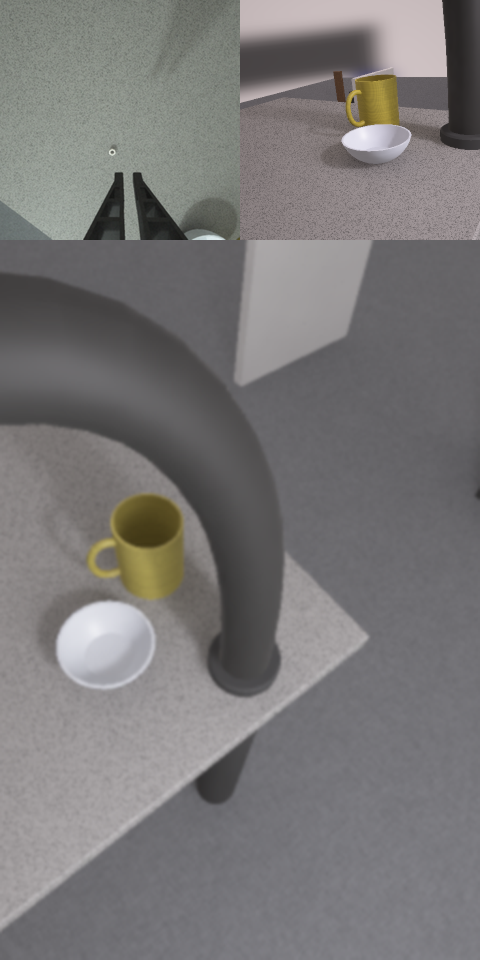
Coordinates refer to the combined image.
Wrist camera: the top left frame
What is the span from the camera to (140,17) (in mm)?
214

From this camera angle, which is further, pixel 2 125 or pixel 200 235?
pixel 200 235

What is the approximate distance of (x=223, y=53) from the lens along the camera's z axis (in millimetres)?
235

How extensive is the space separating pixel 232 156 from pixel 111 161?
22.0 centimetres

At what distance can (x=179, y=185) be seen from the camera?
0.266m

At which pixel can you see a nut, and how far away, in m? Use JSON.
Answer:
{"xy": [112, 153], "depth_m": 0.242}

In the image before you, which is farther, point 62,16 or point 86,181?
point 86,181

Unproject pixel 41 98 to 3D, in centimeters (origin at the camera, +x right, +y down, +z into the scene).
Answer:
(-12.0, -3.3, 21.9)

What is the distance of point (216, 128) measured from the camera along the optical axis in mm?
255

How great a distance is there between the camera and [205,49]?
231 mm

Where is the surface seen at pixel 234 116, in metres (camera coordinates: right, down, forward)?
(0.199, -0.005, 0.255)

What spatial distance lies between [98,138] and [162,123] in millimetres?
110

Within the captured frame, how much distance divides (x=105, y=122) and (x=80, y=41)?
0.413ft

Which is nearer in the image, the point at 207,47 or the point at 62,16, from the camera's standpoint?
the point at 62,16

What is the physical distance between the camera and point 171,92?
9.33 inches

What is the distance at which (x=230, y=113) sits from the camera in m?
0.253

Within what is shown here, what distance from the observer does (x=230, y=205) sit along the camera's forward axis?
0.284 meters

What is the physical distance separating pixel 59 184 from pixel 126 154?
12.4cm
